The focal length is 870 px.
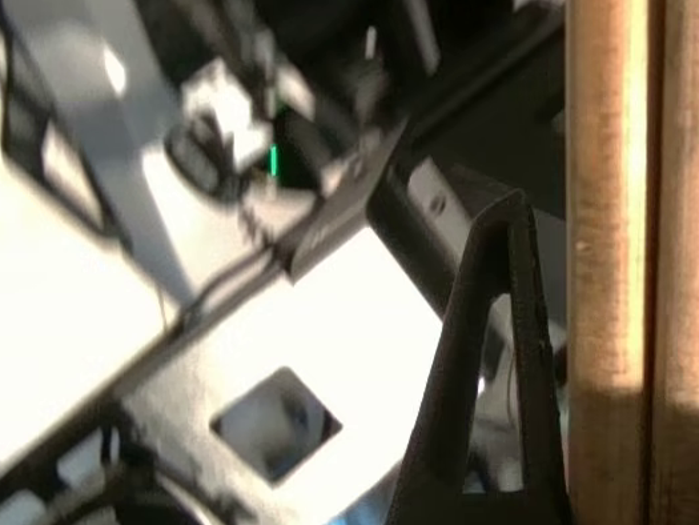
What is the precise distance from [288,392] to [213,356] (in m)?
0.04

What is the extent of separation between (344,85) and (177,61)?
0.500 ft

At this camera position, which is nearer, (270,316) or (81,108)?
(270,316)

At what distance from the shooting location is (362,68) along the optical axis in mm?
798

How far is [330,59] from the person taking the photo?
78.3 cm

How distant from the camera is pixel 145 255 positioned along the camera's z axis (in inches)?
32.03

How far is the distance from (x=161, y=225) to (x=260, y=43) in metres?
0.18

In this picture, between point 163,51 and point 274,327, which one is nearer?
point 274,327

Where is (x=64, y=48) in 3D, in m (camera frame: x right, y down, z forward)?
(-0.205, -0.157, 0.681)

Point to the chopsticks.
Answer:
[674, 161]

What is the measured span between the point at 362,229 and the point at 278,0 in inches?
13.31

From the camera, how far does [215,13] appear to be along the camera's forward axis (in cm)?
71.5

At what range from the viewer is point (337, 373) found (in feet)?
1.58

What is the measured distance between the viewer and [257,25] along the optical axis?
2.428ft

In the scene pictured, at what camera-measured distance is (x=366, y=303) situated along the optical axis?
0.47 m

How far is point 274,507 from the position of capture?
1.642ft

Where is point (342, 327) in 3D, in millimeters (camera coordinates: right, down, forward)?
(-2, 35, 473)
